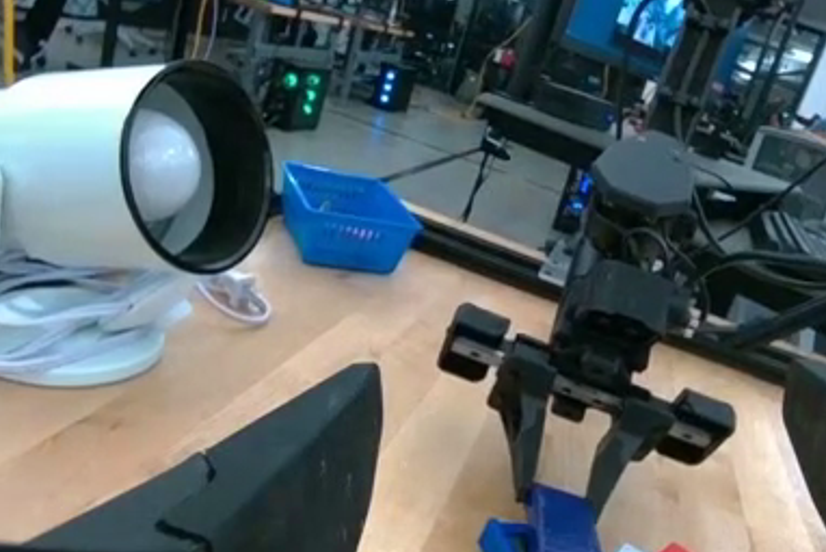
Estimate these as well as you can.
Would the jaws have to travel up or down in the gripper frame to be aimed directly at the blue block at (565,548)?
It's down.
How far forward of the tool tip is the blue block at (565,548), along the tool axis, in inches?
6.8 in from the fingertips.
